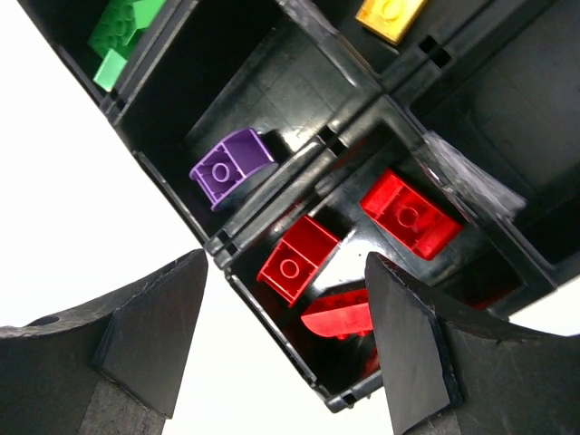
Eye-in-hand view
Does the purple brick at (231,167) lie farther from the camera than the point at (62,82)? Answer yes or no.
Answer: no
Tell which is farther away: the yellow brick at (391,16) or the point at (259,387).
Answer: The point at (259,387), I'd say.
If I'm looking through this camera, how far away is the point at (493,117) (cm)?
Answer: Approximately 22.9 cm.
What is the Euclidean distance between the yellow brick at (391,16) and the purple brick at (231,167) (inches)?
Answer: It's about 5.8 in.
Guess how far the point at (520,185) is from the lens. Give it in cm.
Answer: Roughly 22.9 cm.
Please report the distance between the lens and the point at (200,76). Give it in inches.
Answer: Close to 10.1 in.
